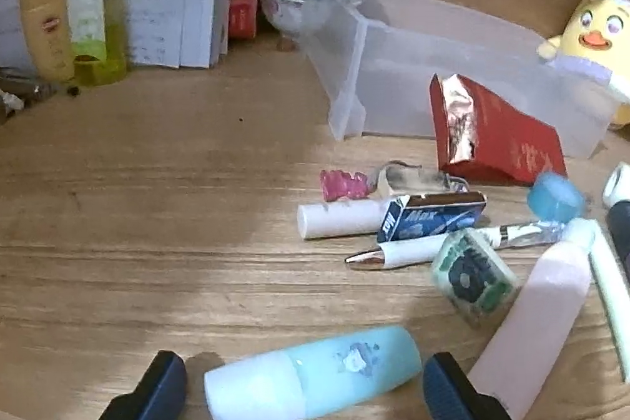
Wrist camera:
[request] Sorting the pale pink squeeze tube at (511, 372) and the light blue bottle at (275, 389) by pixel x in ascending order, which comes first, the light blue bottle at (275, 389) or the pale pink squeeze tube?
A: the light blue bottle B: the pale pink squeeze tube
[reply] A: the light blue bottle
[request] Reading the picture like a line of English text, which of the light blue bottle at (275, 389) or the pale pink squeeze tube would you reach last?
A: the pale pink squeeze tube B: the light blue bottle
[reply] A: the pale pink squeeze tube
